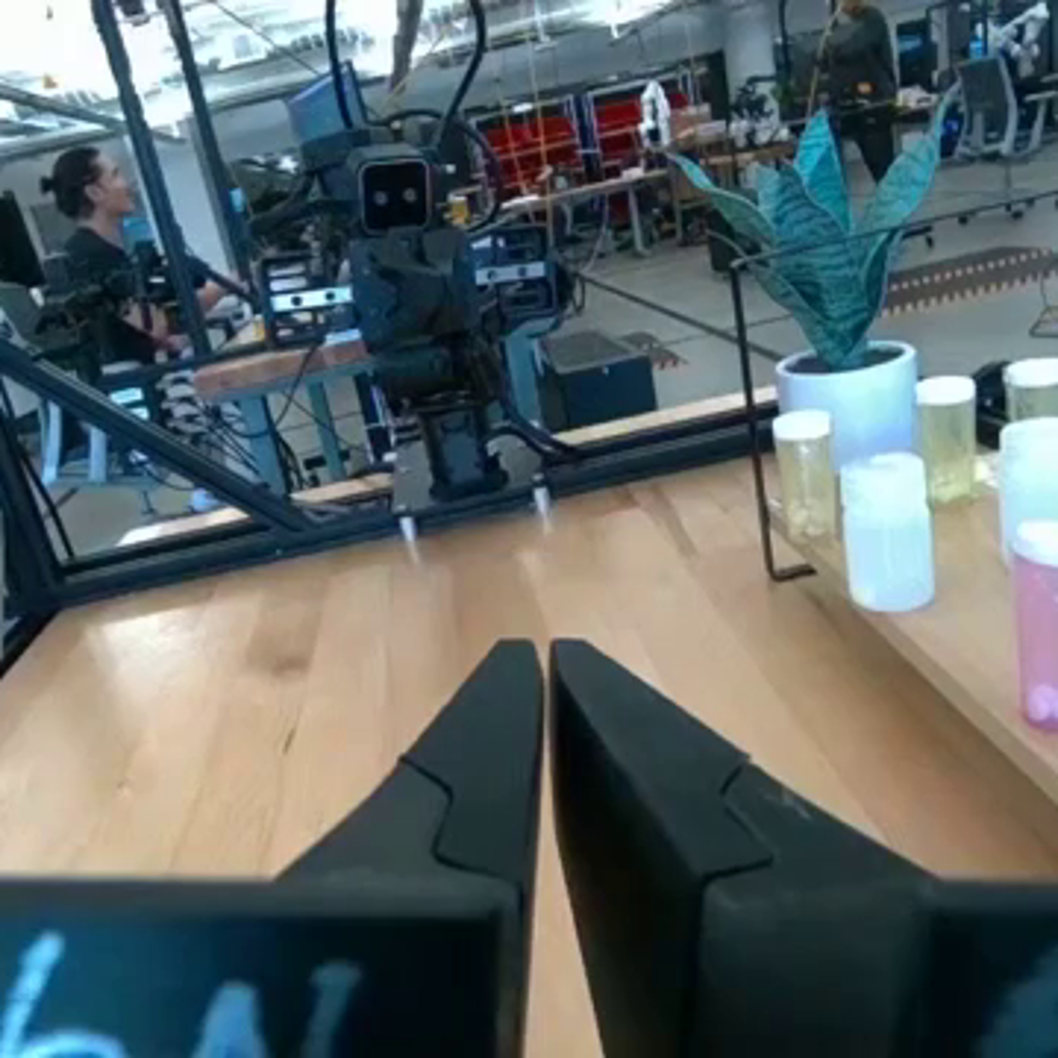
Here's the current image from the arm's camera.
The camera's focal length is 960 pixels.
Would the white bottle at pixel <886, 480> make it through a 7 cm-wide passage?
yes

